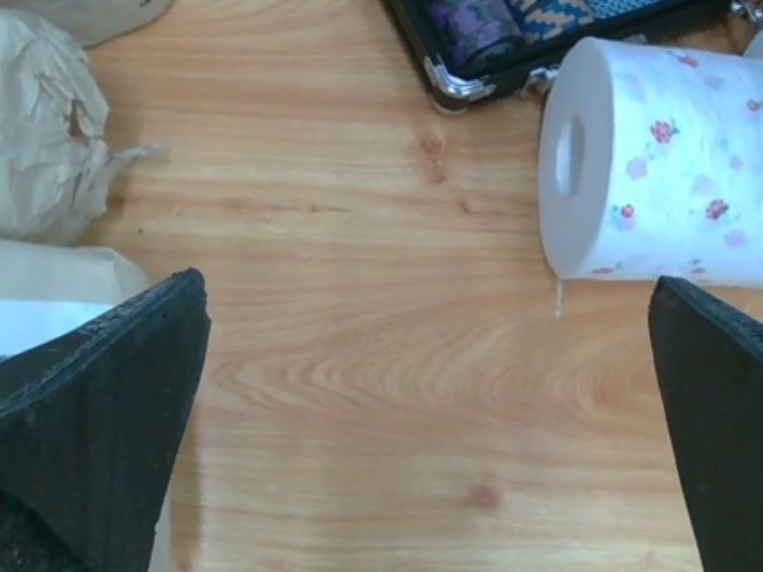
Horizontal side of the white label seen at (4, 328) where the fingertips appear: right
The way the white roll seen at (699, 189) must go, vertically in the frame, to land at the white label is down.
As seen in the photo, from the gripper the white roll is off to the right.
